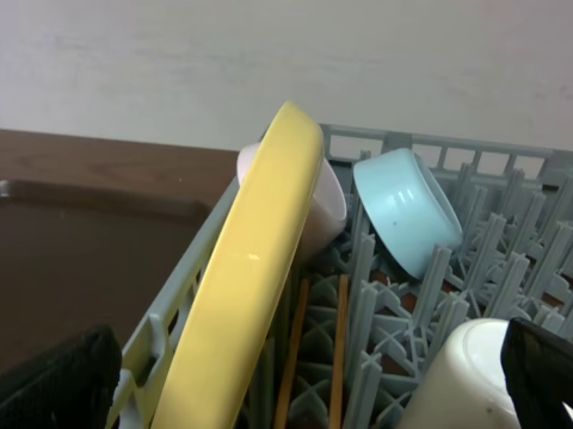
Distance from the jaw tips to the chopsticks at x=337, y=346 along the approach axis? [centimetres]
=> 14.1 cm
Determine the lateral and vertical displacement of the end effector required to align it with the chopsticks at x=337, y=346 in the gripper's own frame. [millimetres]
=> 23 mm to the right and 131 mm down
